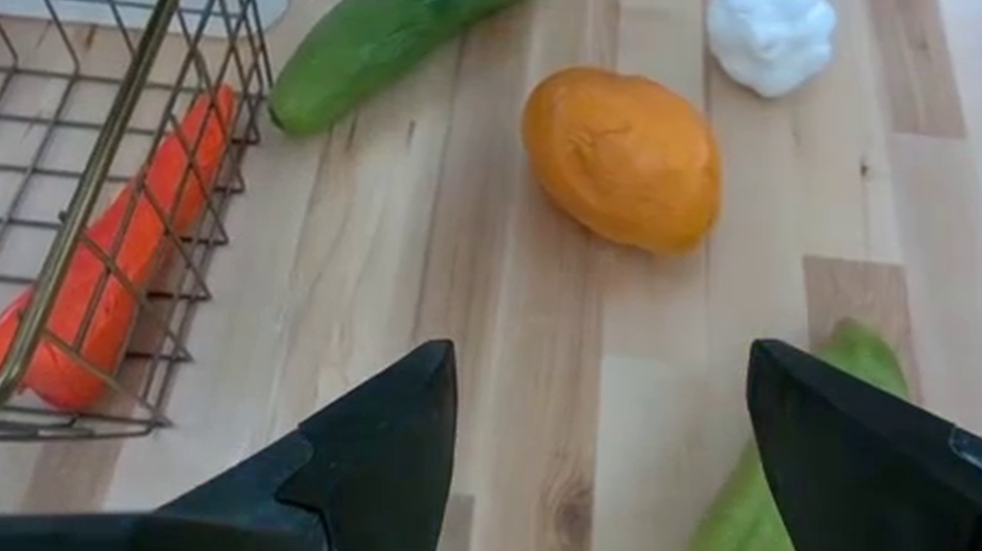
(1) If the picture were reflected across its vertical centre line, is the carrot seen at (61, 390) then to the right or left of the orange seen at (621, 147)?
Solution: Right
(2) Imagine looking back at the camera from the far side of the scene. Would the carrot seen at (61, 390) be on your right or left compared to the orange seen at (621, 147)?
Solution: Right
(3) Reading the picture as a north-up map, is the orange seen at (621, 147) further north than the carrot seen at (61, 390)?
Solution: Yes
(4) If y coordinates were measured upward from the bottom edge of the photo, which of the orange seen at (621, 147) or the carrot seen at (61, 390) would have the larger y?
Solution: The orange
